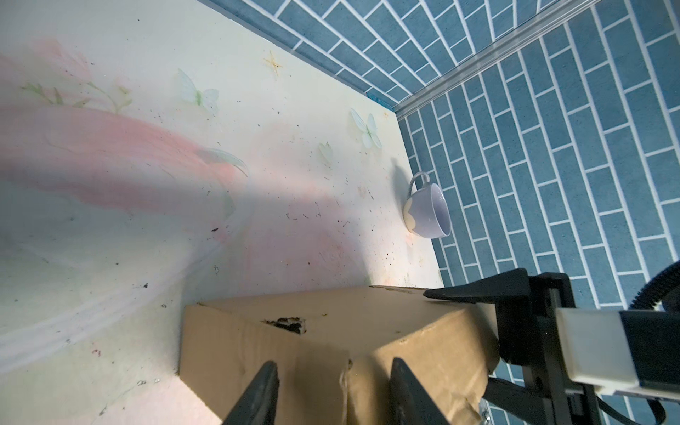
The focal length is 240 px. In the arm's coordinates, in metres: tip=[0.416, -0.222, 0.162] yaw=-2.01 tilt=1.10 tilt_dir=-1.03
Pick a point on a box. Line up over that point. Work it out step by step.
Box: at (364, 341)
Going straight down, the gripper lands at: (328, 370)
Offset right in the picture ≈ 0.015 m
Offset up in the picture ≈ 0.009 m
Picture right, in the arm's axes = (cos(yaw), sin(yaw)) = (cos(-2.01), sin(-2.01)) = (-0.425, -0.905)
Picture up, in the arm's axes = (-sin(yaw), cos(yaw)) = (0.905, -0.425)
Move = offset right × picture right + offset up × picture up = 0.015 × (-0.425, -0.905) + 0.009 × (0.905, -0.425) = (0.002, -0.017) m
Goal = tip + move = (0.416, -0.222) + (0.002, -0.017) = (0.418, -0.239) m
Length of the move = √(0.002² + (-0.017)²) = 0.017 m
Already lined up (within 0.02 m)? 0.017 < 0.02, so yes
